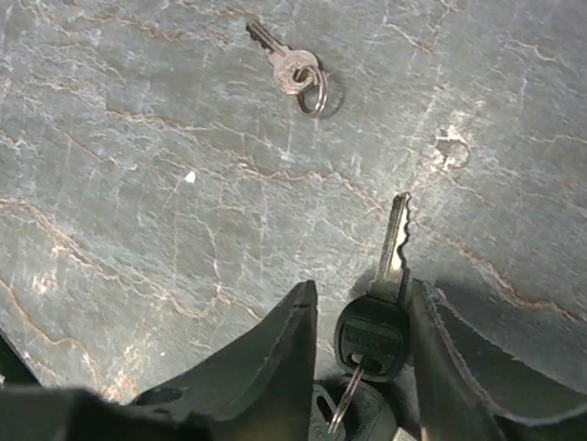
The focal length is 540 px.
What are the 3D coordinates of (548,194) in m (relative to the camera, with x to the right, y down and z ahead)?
(0.065, -0.007, 0.130)

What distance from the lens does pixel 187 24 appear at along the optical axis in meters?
0.197

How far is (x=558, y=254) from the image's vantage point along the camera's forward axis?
0.129m

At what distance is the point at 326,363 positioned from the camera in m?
0.168

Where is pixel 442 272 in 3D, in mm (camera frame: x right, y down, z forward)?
(42, 14, 146)

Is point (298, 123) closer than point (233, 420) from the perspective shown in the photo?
No

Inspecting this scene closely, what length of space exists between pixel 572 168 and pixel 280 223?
3.52 inches

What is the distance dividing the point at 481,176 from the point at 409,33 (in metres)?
0.046

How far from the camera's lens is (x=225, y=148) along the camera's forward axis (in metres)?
0.189

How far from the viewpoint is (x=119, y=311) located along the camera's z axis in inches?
8.70

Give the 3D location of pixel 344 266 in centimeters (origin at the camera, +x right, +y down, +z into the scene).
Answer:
(1.6, 1.4, 16.4)

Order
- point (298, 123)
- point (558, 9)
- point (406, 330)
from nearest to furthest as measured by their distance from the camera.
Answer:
1. point (558, 9)
2. point (406, 330)
3. point (298, 123)

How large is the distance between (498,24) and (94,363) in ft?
0.646

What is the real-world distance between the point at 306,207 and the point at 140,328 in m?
0.088

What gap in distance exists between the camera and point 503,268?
13.6cm

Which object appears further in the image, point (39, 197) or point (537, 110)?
point (39, 197)

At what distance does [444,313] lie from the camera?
11.2 cm

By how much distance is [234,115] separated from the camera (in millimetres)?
186

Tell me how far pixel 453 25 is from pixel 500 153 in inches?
1.47

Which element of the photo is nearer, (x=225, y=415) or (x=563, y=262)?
(x=225, y=415)

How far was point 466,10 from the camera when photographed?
14.1cm

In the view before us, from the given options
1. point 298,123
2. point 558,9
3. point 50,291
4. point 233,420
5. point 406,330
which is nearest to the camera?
point 233,420

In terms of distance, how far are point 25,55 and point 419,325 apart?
21.3 centimetres
